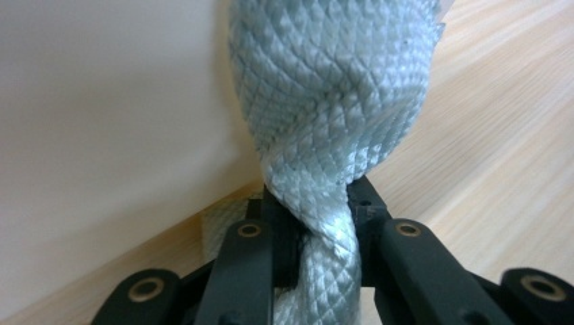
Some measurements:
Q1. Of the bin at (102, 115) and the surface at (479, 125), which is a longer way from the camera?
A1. The surface at (479, 125) sits farther back.

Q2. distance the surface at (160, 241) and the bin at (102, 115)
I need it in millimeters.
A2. Estimated: 69 mm.

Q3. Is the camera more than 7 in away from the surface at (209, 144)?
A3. No

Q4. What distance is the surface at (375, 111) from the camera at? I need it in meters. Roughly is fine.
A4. 0.07 m.

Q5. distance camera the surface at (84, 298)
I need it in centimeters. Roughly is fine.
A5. 10 cm, roughly.

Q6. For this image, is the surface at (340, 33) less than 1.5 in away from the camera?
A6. No

